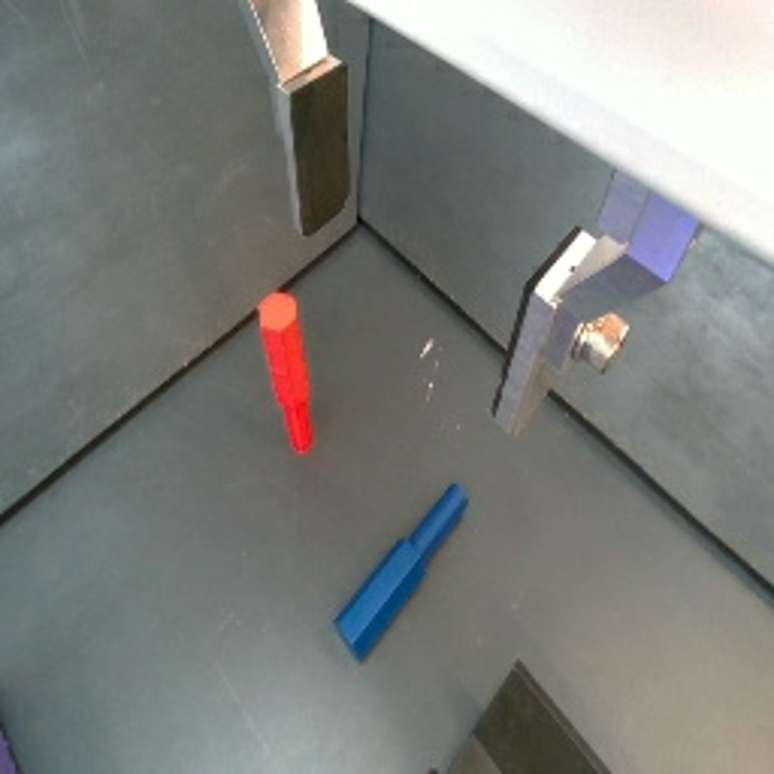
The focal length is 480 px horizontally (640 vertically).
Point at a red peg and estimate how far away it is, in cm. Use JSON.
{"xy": [288, 376], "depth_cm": 27.6}
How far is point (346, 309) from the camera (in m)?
0.397
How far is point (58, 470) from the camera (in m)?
0.327
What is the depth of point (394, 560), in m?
0.278
